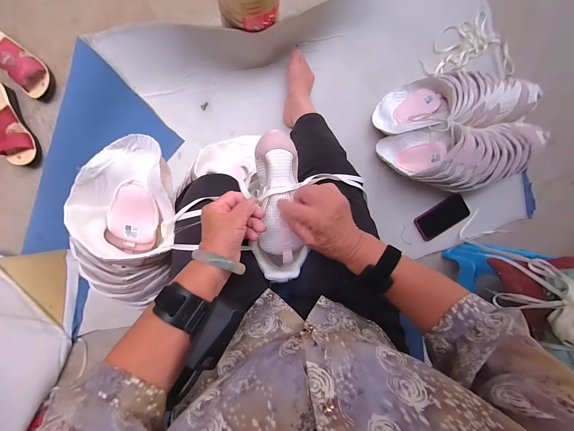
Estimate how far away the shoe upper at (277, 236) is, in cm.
40.1
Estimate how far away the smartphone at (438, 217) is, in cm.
77.2
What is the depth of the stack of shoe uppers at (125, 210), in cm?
42.3
